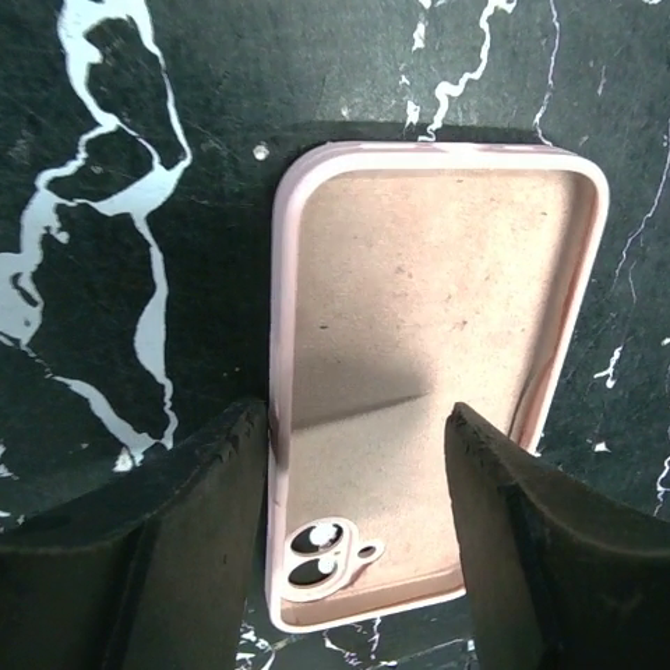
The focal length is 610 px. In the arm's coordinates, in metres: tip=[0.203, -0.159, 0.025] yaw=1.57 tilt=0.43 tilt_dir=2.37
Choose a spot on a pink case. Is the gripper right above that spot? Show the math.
Pink case: pixel (437, 237)
Going straight down, the gripper lands at: (347, 399)
Offset right in the image ≈ 0.021 m
Offset up in the image ≈ 0.042 m
Image right, in the arm's axes = (cos(yaw), sin(yaw)) = (cos(1.57), sin(1.57)) = (0.001, 1.000)
Image up, in the arm's axes = (-sin(yaw), cos(yaw)) = (-1.000, 0.001)
Move = offset right · image right + offset up · image up = 0.021 · (0.001, 1.000) + 0.042 · (-1.000, 0.001) = (-0.042, 0.021) m
New position = tip + move = (0.203, -0.159) + (-0.042, 0.021) = (0.161, -0.138) m
Distance to move = √((-0.042)² + 0.021²) = 0.047 m
Lined up (within 0.02 m)? 0.047 ≥ 0.02, so no
